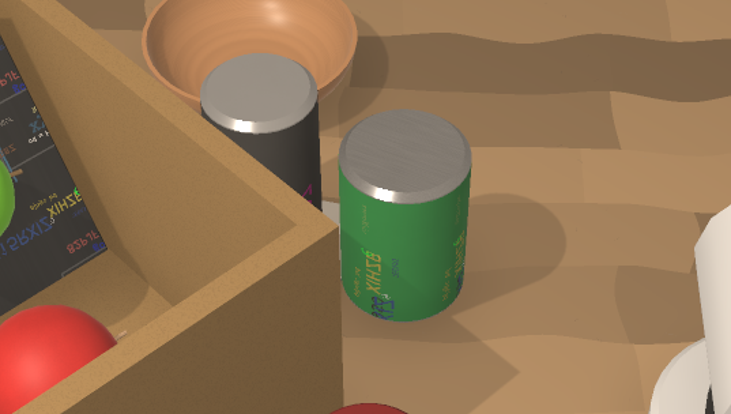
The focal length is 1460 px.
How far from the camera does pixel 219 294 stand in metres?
0.658

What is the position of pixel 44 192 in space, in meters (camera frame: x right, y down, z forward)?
(-0.181, -0.008, 0.833)

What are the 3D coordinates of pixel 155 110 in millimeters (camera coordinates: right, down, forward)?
(-105, -48, 743)

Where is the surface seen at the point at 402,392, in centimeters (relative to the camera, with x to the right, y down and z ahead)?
(2.1, 10.6, 83.2)

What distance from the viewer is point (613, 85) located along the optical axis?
101.3 centimetres

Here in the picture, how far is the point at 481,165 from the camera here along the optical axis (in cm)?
95.9

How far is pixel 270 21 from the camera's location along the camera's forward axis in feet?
3.421

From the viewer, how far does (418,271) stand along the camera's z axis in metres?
0.827

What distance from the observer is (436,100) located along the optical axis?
1.003 metres

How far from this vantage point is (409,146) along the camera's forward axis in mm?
810

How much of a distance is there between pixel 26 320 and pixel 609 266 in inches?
13.92

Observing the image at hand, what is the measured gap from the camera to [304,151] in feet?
2.731

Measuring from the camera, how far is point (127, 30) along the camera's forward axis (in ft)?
3.456
